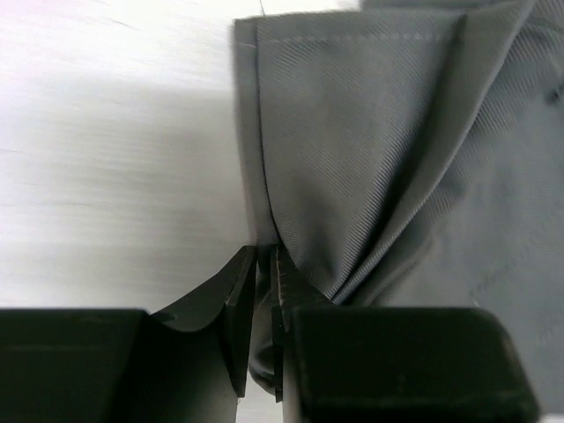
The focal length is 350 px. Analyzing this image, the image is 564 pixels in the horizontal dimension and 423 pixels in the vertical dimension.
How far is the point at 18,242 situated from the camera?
0.132 m

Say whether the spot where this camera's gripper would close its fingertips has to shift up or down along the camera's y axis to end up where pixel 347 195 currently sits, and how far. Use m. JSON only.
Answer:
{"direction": "up", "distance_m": 0.024}

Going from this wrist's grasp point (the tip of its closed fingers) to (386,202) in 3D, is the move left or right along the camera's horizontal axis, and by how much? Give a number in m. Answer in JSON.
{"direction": "right", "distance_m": 0.050}

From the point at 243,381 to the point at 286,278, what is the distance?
0.139ft

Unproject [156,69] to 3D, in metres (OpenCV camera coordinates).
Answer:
(-0.040, -0.049, 0.115)

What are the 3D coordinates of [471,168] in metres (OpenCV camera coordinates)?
(0.079, -0.019, 0.138)

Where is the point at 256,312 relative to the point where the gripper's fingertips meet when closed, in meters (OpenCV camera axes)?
(-0.003, 0.026, 0.003)

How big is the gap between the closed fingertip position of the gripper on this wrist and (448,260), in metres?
0.086

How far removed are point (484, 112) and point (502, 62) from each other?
0.057ft

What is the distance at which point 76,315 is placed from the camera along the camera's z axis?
34 millimetres

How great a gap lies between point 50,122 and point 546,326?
25.7cm

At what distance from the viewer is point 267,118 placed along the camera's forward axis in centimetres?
12.5

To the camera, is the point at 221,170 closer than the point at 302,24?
No

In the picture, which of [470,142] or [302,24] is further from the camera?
[470,142]

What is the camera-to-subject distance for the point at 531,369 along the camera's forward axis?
0.205 meters

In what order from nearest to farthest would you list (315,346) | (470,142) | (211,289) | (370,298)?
(315,346) → (211,289) → (470,142) → (370,298)

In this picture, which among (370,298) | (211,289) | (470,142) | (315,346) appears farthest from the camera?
(370,298)

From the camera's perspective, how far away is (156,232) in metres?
0.139

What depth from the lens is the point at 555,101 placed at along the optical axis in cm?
13.3

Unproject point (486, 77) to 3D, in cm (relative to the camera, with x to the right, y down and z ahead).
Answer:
(7.4, -4.8, 11.9)

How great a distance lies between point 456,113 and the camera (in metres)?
0.126

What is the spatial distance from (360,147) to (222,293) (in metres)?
0.074

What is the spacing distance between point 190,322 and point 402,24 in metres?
0.113

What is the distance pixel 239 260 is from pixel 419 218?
7.8 centimetres

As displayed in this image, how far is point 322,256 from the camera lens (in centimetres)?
14.7

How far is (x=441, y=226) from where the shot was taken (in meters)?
0.147

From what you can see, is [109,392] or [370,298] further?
[370,298]
